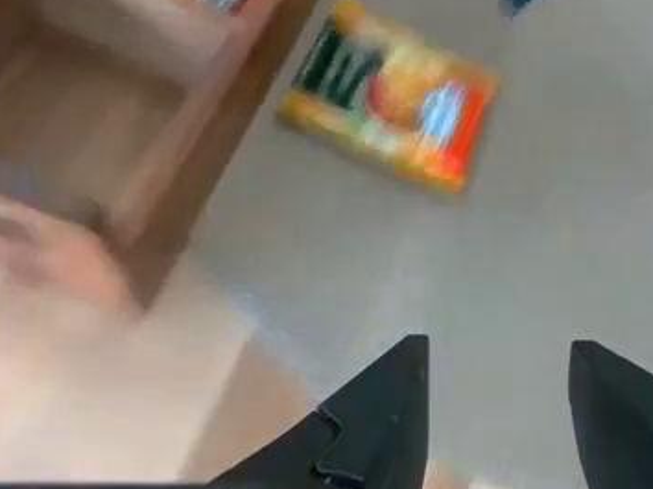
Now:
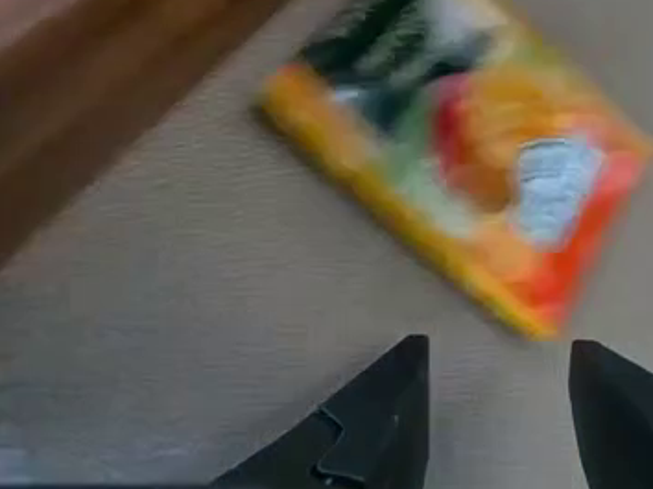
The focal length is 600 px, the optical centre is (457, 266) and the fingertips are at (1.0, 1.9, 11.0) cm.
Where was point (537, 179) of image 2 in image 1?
[434, 111]
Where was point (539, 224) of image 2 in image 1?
[441, 130]
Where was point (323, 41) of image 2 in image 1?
[303, 74]
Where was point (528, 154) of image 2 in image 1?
[422, 105]
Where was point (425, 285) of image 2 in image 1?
[387, 188]
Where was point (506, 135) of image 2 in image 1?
[407, 98]
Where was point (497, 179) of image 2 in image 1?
[411, 116]
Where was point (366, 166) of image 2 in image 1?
[338, 127]
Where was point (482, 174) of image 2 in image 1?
[401, 115]
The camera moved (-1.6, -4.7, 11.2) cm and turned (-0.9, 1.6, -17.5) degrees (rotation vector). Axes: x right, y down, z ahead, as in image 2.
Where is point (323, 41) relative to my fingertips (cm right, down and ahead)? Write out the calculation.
Same point in image 1: (303, 74)
Lens distortion: small, but the shift is too small to rely on once the turn is undone
Depth by eye ≈ 11.8 cm
Right of the camera = (x - centre x) · depth / focal length = (323 - 457) · 11.8 / 600 = -2.6 cm
Down from the camera = (y - centre y) · depth / focal length = (41 - 266) · 11.8 / 600 = -4.4 cm
From the fingertips = (right, down, depth) - fingertips = (-2.6, -4.4, 11.8) - (1.0, 1.9, 11.0) = (-3.6, -6.3, 0.8) cm
Is that point where the fingertips would close? no
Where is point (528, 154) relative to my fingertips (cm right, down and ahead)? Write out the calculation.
Same point in image 1: (422, 105)
Lens distortion: small
Without the rotation = (422, 105) rotated by (0.9, -1.6, 17.5) degrees = (457, 89)
Disparity in x = 457 - 528 = -71 px
Pixels from centre = 457 - 457 = 0 px
Depth = (focal length · move right - pixels from centre · move ahead) / disparity = (600 · (-1.6) - 0 · 11.2) / (-71) = (-960 - 0) / (-71) = -960 / (-71) = 13.5 cm
Right of the camera = (x - centre x) · depth / focal length = (528 - 457) · 13.5 / 600 = 1.6 cm
Down from the camera = (y - centre y) · depth / focal length = (154 - 266) · 13.5 / 600 = -2.5 cm
From the fingertips = (right, down, depth) - fingertips = (1.6, -2.5, 13.5) - (1.0, 1.9, 11.0) = (0.6, -4.4, 2.5) cm
Is that point where the fingertips would close? no
